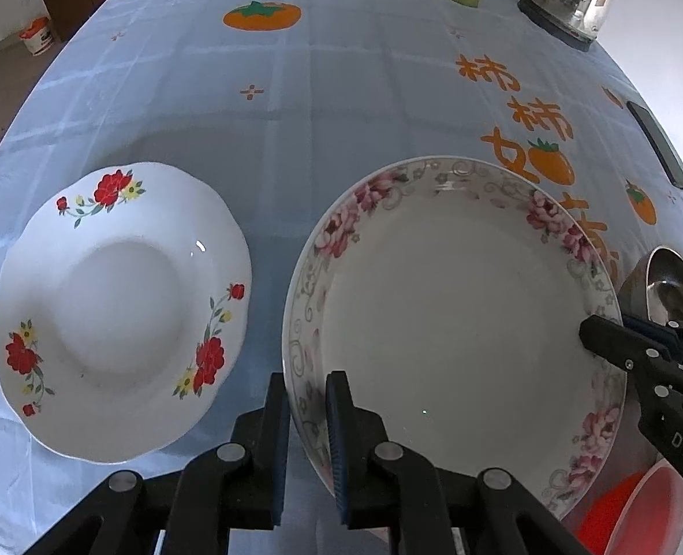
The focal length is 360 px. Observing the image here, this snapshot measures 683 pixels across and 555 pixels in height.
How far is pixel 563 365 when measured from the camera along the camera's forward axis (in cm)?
16.0

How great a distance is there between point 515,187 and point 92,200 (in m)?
0.254

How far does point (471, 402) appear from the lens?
15.1 centimetres

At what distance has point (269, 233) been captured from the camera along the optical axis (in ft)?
0.712

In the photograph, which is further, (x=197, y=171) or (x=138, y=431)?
(x=197, y=171)

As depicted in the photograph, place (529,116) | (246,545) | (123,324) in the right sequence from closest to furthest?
1. (246,545)
2. (123,324)
3. (529,116)

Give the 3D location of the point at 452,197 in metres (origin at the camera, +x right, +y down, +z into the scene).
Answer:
(0.056, -0.040, 0.169)

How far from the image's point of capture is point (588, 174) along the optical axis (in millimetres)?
288

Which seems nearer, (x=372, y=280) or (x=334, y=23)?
(x=372, y=280)

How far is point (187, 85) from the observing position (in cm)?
26.5

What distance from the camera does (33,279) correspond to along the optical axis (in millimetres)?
167

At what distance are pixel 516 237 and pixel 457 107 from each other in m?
0.178

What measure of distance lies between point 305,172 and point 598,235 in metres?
0.261

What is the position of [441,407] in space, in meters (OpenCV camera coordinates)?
(0.046, 0.057, 0.147)

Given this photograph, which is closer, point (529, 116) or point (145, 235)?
point (145, 235)

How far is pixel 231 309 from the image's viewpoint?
17.0cm

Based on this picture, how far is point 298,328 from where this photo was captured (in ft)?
0.409

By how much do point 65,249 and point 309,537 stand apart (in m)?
0.236

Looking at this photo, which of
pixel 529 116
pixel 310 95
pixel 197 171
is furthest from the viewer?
pixel 529 116

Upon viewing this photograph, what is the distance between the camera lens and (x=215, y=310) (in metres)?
0.176

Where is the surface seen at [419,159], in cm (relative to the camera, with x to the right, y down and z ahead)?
(3.6, -5.4, 15.3)

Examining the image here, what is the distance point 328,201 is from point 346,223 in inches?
3.64

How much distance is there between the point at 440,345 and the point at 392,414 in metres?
0.038
